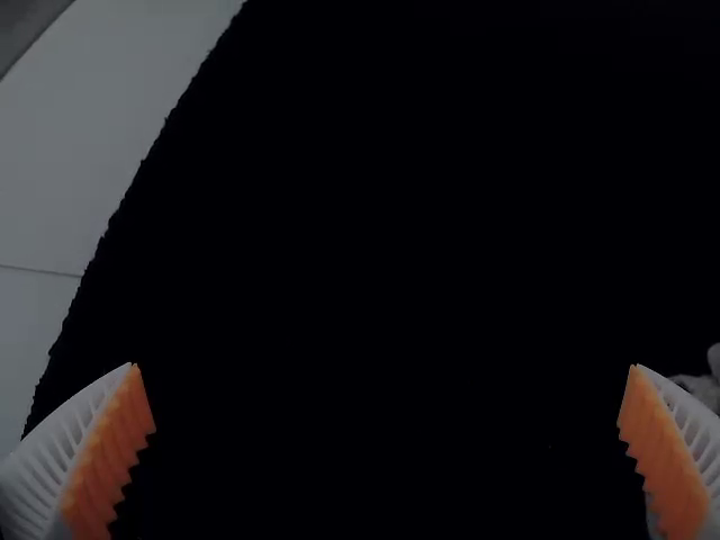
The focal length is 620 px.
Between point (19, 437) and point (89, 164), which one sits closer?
point (19, 437)

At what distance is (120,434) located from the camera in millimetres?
107

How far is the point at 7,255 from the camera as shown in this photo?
279 millimetres

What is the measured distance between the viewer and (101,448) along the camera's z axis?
9.7 centimetres

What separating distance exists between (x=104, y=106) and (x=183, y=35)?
9.3cm

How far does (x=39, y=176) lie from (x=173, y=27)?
0.564ft

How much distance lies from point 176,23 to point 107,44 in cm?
5.9

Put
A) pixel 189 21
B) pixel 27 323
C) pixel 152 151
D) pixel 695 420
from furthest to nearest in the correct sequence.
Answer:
pixel 189 21 > pixel 152 151 > pixel 27 323 > pixel 695 420

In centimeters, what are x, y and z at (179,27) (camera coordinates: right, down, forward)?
(-16.5, -19.6, 41.5)

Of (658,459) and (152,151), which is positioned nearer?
(658,459)

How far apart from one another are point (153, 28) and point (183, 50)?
56 millimetres

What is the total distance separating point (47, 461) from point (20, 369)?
0.194 metres

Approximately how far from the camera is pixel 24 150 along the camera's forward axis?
0.331 metres

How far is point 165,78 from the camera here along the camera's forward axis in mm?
372

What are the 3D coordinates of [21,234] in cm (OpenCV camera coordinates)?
(-20.9, -2.6, 28.9)

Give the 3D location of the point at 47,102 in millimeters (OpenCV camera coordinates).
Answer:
(-248, -128, 361)

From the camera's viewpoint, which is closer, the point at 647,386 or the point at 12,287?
the point at 647,386

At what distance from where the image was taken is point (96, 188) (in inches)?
12.20

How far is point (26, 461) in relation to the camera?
0.084m

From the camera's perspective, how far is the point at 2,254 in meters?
0.280

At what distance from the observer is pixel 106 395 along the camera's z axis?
10.7 centimetres

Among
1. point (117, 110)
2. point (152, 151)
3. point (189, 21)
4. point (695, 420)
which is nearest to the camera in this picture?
point (695, 420)

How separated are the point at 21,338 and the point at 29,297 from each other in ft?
0.080
